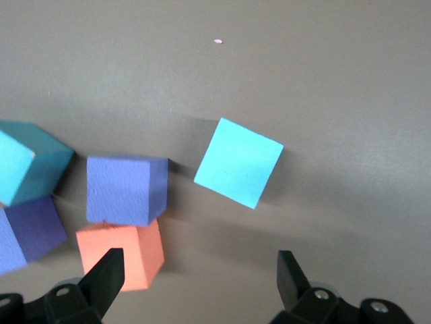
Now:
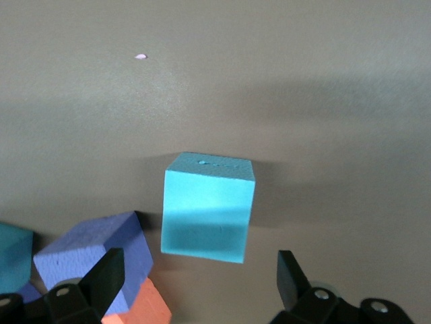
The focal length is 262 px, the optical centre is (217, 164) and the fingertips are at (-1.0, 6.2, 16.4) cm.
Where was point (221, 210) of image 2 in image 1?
[252, 160]
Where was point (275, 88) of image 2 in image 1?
[310, 94]
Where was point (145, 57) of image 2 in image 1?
[221, 42]
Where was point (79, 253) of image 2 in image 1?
[127, 164]
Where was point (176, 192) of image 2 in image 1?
[223, 137]
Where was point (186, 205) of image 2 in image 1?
[226, 149]
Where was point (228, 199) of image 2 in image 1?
[260, 153]
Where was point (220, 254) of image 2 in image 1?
[239, 196]
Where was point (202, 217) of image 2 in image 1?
[236, 162]
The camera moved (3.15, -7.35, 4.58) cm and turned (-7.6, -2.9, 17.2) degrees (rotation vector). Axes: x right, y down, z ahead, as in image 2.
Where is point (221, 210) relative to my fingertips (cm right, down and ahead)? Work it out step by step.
In image 1: (252, 160)
Lens distortion: small
Without the rotation = (252, 160) rotated by (7.6, 2.9, -17.2) degrees = (258, 113)
Disparity in y = 113 - 210 = -97 px
Pixels from centre = 113 - 164 = -51 px
Depth = (focal length * move down - pixels from centre * move ahead) / disparity = (262 * (-7.35) - (-51) * 4.58) / (-97) = (-1925.7 - (-233.58)) / (-97) = -1692.12 / (-97) = 17.4 cm
Right of the camera = (x - centre x) * depth / focal length = (221 - 217) * 17.4 / 262 = 0.3 cm
Down from the camera = (y - centre y) * depth / focal length = (210 - 164) * 17.4 / 262 = 3.1 cm
From the fingertips = (right, down, depth) - fingertips = (0.3, 3.1, 17.4) - (-1.0, 6.2, 16.4) = (1.3, -3.1, 1.0) cm
Is that point where the fingertips would close? no
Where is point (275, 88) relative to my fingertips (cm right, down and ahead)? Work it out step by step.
In image 1: (310, 94)
Lens distortion: small
Without the rotation = (310, 94) rotated by (7.6, 2.9, -17.2) degrees = (298, 25)
Disparity in y = 25 - 88 = -63 px
Pixels from centre = 25 - 164 = -139 px
Depth = (focal length * move down - pixels from centre * move ahead) / disparity = (262 * (-7.35) - (-139) * 4.58) / (-63) = (-1925.7 - (-636.62)) / (-63) = -1289.08 / (-63) = 20.5 cm
Right of the camera = (x - centre x) * depth / focal length = (275 - 217) * 20.5 / 262 = 4.5 cm
Down from the camera = (y - centre y) * depth / focal length = (88 - 164) * 20.5 / 262 = -5.9 cm
From the fingertips = (right, down, depth) - fingertips = (4.5, -5.9, 20.5) - (-1.0, 6.2, 16.4) = (5.5, -12.1, 4.1) cm
Is that point where the fingertips would close? no
